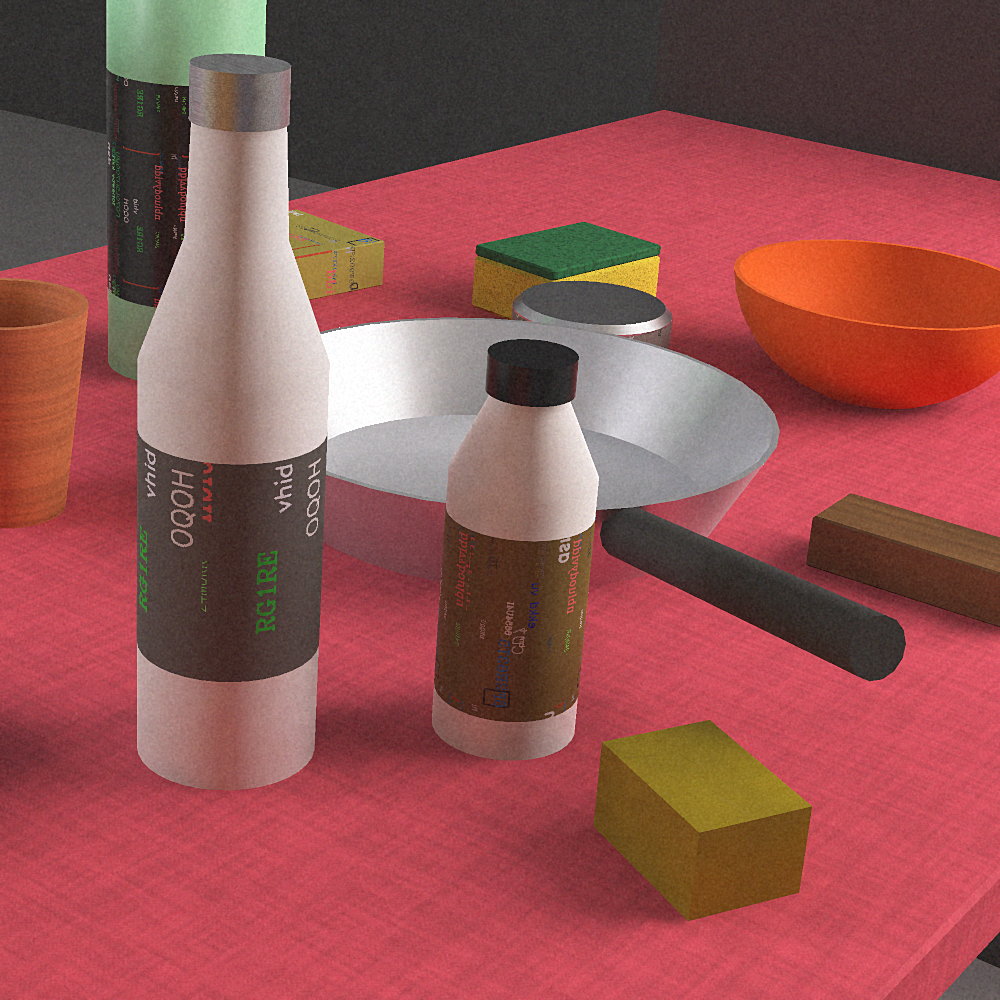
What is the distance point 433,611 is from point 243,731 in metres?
0.15

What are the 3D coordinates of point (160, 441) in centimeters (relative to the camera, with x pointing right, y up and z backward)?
(-10.4, 1.8, -62.3)

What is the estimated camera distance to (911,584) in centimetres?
83.5

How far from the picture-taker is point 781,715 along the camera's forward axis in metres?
0.74

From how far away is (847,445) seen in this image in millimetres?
1000

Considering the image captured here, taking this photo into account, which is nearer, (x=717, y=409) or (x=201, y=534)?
(x=201, y=534)

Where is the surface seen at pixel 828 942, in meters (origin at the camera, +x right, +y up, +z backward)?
(0.098, -0.133, -0.607)

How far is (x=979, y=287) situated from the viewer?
1.11 metres

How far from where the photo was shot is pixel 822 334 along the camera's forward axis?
1.01 m

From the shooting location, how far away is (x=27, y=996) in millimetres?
557

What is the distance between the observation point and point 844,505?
34.07 inches

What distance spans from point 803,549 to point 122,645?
0.30 m

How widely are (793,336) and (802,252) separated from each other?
123 millimetres

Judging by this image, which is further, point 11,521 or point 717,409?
point 717,409

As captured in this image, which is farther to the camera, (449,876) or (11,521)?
(11,521)

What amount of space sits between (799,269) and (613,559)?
367mm

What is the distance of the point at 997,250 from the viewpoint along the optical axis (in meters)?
1.36
